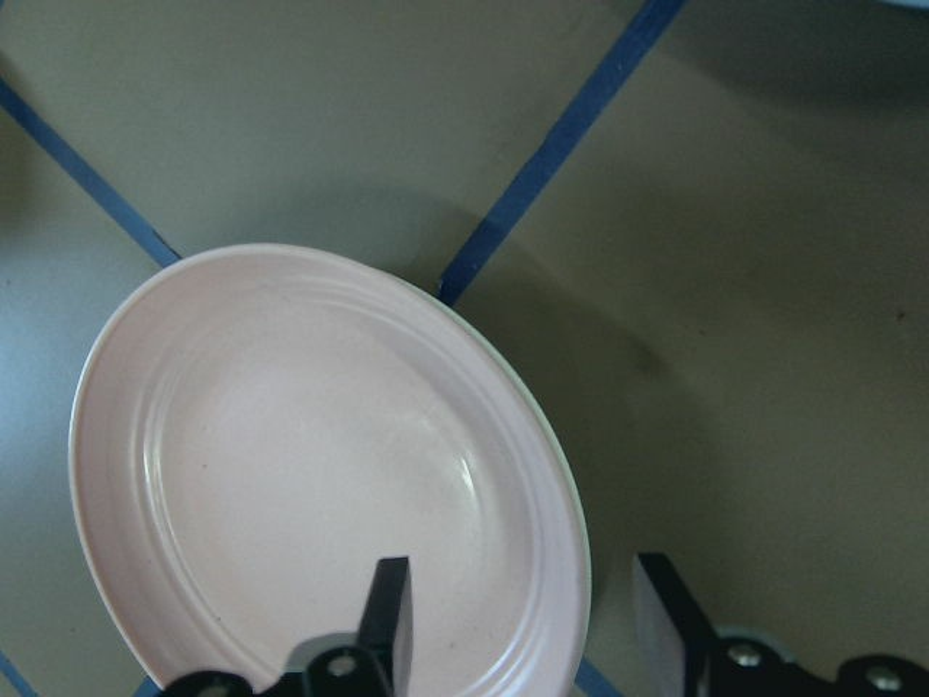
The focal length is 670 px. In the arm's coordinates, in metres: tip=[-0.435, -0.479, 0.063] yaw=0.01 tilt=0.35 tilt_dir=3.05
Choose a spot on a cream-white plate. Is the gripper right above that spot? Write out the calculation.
Cream-white plate: pixel (292, 421)
Going straight down, the gripper lands at: (562, 529)
Error right in the image ≈ -0.107 m
Error up in the image ≈ 0.025 m
Image right, in the arm's axes = (cos(yaw), sin(yaw)) = (cos(0.01), sin(0.01)) = (1.000, 0.010)
Image up, in the arm's axes = (-sin(yaw), cos(yaw)) = (-0.010, 1.000)
Move = error right × image right + error up × image up = -0.107 × (1.000, 0.010) + 0.025 × (-0.010, 1.000) = (-0.107, 0.024) m
Goal = tip + move = (-0.435, -0.479) + (-0.107, 0.024) = (-0.542, -0.455) m
Distance to move = √((-0.107)² + 0.024²) = 0.110 m
Lined up (within 0.02 m)? 0.110 ≥ 0.02, so no
